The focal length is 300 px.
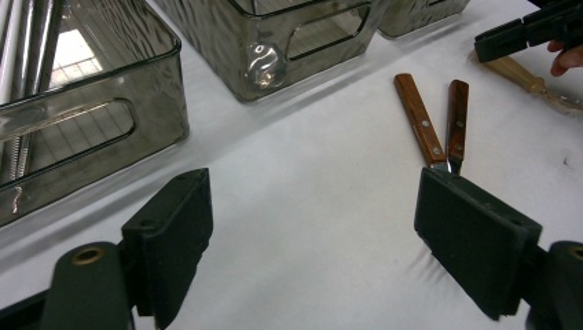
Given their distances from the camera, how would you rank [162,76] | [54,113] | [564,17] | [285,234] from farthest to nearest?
1. [564,17]
2. [285,234]
3. [162,76]
4. [54,113]

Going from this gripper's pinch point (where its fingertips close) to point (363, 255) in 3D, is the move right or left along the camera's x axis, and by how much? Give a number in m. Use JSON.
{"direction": "right", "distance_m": 0.037}

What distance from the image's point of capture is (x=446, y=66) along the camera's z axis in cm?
31.5

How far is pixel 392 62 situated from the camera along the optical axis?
30.2 cm

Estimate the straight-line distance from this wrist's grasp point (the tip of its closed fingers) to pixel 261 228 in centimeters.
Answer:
8.8

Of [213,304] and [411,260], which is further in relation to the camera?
[411,260]

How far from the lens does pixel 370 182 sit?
0.223 m

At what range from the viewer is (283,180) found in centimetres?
21.1

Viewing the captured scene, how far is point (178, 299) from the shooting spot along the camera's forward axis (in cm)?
7.4

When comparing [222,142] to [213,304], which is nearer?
[213,304]

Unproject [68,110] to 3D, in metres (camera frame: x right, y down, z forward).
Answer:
(-0.101, -0.025, 0.133)

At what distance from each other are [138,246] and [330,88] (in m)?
0.230

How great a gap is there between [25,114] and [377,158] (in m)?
0.211

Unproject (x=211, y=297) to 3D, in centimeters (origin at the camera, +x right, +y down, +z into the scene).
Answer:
(-4.4, 7.3, 16.4)

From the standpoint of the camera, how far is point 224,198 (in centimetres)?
19.6

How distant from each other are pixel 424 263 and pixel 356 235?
0.158ft

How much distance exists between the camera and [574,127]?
0.302 metres

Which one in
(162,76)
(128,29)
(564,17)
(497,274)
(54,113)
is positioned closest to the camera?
(497,274)

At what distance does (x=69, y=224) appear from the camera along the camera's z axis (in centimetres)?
17.0

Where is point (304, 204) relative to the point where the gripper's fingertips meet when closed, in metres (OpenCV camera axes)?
(-0.001, 0.019, 0.090)

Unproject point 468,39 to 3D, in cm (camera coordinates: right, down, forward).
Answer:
(21.0, -15.0, 35.2)

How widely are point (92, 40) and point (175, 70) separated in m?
0.140

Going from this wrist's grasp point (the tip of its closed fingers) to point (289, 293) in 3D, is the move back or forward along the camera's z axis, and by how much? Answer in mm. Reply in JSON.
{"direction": "forward", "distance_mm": 59}

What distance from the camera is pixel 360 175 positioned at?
0.737 feet

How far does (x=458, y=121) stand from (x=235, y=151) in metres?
0.193

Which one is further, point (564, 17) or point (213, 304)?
point (564, 17)

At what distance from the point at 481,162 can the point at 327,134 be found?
0.136m
